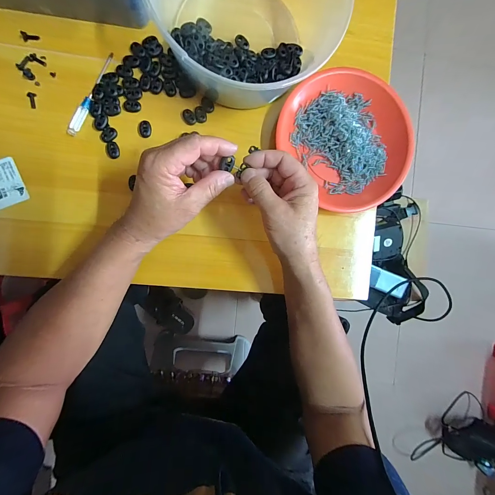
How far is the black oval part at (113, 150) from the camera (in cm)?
34.8
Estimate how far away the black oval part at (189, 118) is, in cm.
35.8
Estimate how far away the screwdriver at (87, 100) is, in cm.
34.2
